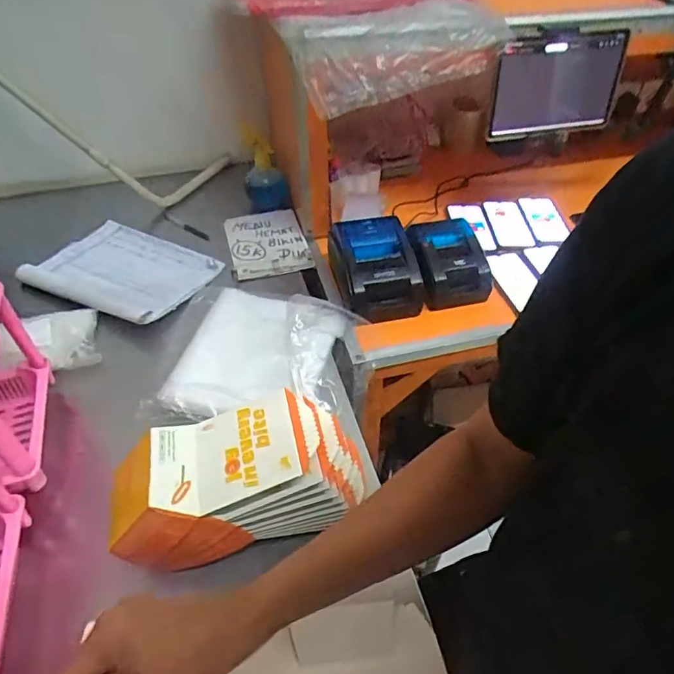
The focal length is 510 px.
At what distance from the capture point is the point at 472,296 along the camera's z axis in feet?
2.802

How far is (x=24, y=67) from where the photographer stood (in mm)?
699

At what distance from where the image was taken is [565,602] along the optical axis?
398 mm

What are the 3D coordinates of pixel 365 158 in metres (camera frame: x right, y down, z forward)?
(0.063, -0.389, 1.096)

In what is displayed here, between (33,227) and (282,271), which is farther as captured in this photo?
(33,227)

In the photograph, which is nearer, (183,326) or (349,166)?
(183,326)

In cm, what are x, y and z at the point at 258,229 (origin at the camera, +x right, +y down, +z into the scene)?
(-15.8, -21.8, 102.3)

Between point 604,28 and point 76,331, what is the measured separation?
0.970 metres

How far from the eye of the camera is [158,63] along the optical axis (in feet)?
1.925

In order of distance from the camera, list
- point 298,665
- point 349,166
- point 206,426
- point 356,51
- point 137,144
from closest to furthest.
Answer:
point 298,665 < point 206,426 < point 356,51 < point 137,144 < point 349,166

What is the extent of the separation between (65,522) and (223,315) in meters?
0.351

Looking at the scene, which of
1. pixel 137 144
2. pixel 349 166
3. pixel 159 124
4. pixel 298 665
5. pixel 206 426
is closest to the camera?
pixel 298 665

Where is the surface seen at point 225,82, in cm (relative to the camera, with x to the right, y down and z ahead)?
(-15.7, -35.9, 71.1)

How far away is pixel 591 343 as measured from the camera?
1.090 ft

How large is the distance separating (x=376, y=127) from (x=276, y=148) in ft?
0.821

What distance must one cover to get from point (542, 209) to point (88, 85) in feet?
2.843

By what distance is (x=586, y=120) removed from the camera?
0.911 m

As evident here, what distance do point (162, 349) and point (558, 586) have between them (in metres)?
0.622

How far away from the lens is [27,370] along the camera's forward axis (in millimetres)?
686

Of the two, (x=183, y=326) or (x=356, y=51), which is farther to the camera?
(x=183, y=326)

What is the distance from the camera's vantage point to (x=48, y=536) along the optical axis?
2.068 feet

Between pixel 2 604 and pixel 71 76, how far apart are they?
63.2 centimetres

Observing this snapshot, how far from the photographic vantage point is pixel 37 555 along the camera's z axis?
0.610m
